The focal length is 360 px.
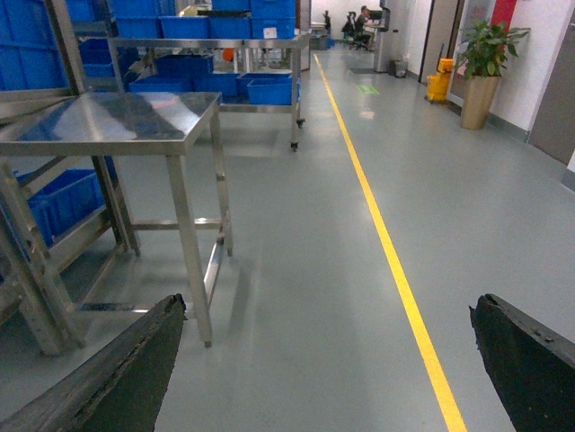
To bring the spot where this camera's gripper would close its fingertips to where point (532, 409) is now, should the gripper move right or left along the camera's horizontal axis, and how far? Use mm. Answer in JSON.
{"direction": "right", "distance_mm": 44}

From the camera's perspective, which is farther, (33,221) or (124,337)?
(33,221)

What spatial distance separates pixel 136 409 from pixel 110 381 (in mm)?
13

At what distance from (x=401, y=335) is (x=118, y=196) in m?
1.351

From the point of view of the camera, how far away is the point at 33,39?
1272 millimetres

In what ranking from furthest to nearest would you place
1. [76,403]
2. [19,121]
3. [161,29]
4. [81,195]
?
[161,29], [81,195], [19,121], [76,403]

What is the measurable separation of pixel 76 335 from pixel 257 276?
74.3cm

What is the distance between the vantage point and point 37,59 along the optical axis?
4.227ft

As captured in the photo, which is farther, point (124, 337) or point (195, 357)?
point (195, 357)

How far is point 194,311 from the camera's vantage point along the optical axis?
49.16 inches

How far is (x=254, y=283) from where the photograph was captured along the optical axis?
1643 mm

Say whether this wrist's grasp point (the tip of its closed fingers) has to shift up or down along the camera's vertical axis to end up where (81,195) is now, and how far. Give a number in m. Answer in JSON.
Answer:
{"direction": "up", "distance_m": 0.147}

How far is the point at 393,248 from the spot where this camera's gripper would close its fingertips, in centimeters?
185.6

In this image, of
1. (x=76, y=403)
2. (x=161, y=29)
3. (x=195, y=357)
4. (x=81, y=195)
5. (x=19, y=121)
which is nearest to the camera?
(x=76, y=403)

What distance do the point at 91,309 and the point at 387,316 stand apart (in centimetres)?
111.5

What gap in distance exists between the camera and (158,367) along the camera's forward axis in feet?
0.278

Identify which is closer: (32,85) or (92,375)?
(92,375)

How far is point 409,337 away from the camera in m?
1.373

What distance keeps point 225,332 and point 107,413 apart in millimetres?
1401

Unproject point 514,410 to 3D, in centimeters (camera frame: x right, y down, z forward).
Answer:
(5.3, 4.5, 8.6)

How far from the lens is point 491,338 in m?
0.092

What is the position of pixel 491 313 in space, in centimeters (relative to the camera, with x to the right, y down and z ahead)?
(5.1, 2.3, 9.3)

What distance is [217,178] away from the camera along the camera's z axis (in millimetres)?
1603

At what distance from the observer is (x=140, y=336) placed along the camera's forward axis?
7.9 centimetres

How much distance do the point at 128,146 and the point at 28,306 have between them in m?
0.669

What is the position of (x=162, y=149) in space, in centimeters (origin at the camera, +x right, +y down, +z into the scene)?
(-33.7, -19.0, 92.3)

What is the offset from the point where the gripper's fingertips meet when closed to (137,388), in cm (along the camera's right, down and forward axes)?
(-4.2, 1.2, -2.5)
